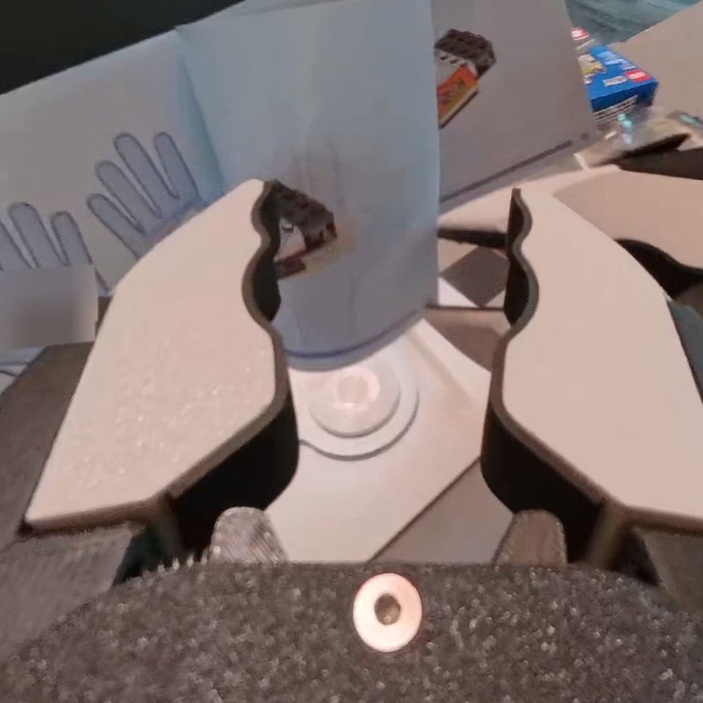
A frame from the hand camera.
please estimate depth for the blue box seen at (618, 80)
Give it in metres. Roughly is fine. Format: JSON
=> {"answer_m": 0.49}
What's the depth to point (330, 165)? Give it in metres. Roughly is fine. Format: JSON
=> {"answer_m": 0.14}
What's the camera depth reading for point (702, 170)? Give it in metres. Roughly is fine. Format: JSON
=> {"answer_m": 0.14}
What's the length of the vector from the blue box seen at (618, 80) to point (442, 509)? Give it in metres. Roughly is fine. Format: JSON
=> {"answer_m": 0.43}
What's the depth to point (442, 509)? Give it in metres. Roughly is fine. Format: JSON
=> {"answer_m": 0.35}
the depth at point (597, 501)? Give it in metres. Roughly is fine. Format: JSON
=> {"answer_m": 0.07}
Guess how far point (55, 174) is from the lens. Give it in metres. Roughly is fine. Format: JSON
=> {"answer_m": 0.17}
